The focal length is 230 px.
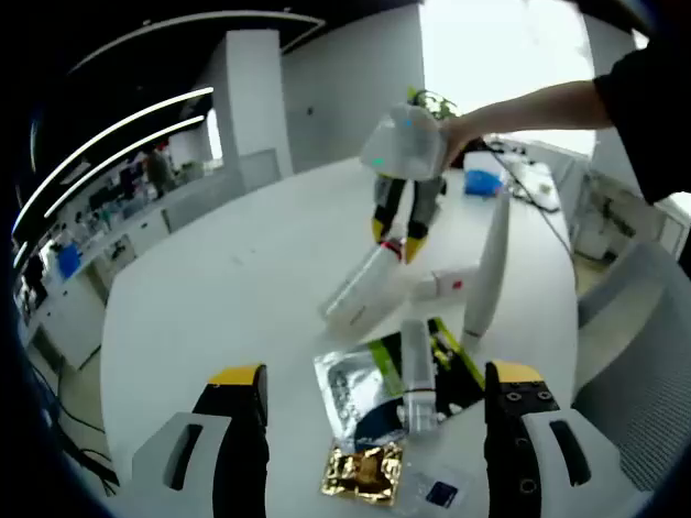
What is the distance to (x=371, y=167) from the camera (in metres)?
0.217

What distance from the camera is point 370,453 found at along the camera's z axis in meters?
0.149

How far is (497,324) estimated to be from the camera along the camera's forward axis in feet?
0.780

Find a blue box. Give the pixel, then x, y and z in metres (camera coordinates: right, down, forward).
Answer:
(481,178), at (0.396, -0.244, 0.579)

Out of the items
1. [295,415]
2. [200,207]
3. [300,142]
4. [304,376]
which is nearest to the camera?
[295,415]

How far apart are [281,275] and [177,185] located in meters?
3.530

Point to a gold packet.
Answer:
(368, 471)

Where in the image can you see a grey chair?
[643, 359]

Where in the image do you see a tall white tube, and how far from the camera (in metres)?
(490,260), 0.158 metres

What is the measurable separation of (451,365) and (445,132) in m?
0.251

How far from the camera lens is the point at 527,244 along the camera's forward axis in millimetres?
364

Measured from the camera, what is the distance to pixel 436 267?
13.94 inches

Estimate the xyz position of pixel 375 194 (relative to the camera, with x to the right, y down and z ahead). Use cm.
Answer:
(3.9, -8.7, 30.1)

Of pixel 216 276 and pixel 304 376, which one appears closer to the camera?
pixel 304 376

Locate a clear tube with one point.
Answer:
[417, 370]

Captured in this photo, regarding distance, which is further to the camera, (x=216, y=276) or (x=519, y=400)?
(x=216, y=276)

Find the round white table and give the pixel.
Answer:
(236, 271)

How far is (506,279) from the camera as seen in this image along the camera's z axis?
0.299m

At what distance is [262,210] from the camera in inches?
28.90

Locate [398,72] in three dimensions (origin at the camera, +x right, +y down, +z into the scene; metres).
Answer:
(0.492, -1.965, 1.818)

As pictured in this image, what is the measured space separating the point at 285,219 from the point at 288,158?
2427mm

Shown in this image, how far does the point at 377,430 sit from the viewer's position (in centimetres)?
16.7

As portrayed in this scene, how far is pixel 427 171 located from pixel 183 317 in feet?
1.448
